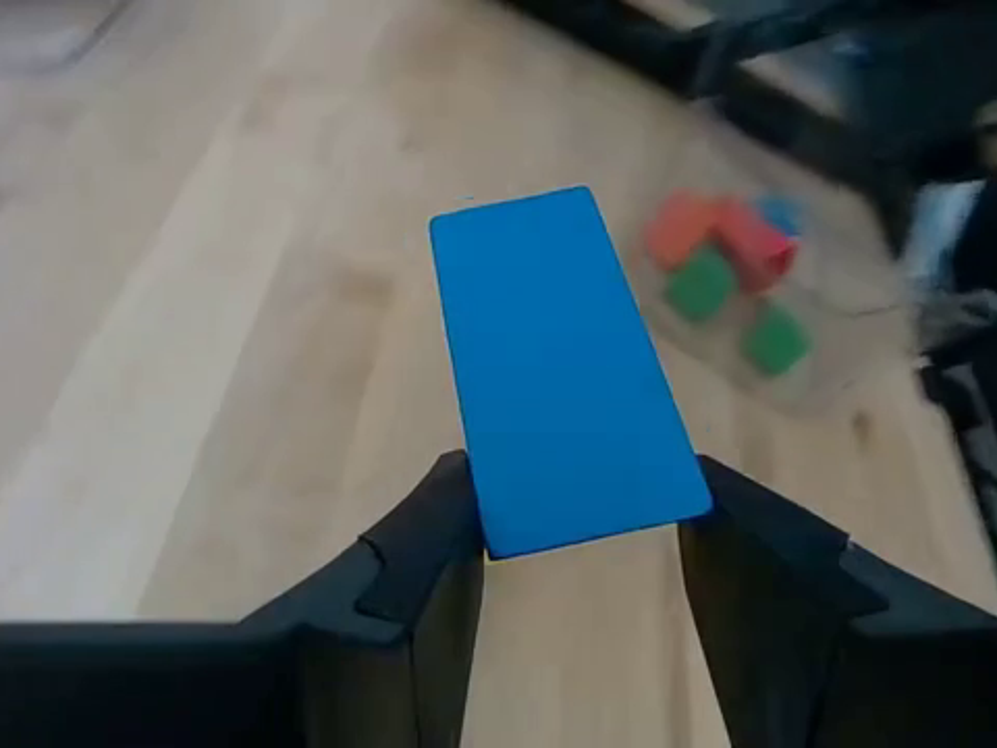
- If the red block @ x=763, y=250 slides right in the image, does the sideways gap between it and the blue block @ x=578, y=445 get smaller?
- No.
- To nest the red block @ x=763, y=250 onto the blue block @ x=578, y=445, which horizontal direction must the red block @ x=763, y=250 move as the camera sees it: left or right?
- Left.
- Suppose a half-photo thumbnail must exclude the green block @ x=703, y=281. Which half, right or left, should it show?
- Left.
